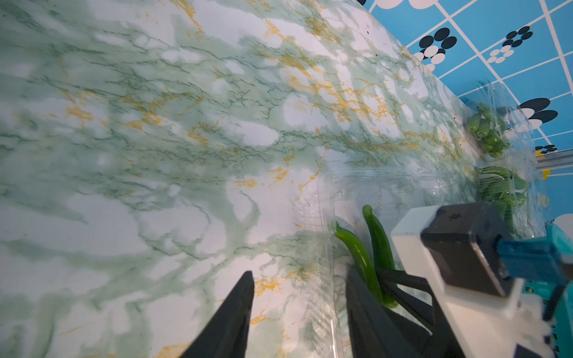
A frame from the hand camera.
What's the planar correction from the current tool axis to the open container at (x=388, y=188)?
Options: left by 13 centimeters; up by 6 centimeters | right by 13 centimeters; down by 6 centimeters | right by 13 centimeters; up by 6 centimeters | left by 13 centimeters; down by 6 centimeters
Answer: right by 13 centimeters; down by 6 centimeters
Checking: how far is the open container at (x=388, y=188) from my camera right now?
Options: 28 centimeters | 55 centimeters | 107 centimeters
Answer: 28 centimeters
